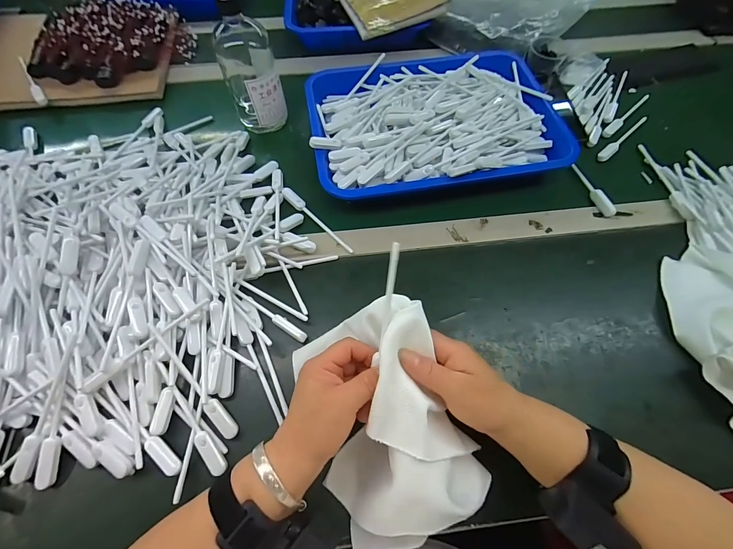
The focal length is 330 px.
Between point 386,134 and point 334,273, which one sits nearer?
point 334,273

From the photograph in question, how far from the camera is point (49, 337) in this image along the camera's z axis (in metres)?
0.346

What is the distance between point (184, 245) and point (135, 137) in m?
0.263

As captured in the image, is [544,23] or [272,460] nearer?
[272,460]

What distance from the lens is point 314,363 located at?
285mm

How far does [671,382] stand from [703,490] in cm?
12.5

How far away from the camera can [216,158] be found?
0.494 m

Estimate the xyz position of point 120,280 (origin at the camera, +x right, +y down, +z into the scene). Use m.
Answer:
(-0.276, 0.007, 0.372)

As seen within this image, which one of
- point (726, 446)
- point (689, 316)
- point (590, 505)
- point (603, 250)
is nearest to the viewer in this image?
point (590, 505)

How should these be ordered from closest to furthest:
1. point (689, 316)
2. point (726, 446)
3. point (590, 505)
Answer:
1. point (590, 505)
2. point (726, 446)
3. point (689, 316)

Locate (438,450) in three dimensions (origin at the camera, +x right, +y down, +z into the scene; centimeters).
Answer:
(6.1, 14.8, 27.9)

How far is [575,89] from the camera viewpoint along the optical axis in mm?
585

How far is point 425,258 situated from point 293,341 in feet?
0.643

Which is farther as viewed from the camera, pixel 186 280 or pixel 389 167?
pixel 389 167

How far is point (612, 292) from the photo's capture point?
41.6 centimetres

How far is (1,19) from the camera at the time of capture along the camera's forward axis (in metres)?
0.618

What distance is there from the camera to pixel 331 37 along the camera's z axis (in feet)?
2.006

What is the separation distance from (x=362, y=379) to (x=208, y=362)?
18.0cm

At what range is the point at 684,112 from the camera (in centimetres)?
56.1

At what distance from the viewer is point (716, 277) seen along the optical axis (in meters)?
0.406

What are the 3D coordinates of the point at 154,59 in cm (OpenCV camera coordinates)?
(-37.0, -37.5, 57.9)

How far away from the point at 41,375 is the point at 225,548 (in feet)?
0.863

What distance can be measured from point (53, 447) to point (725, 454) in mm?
659
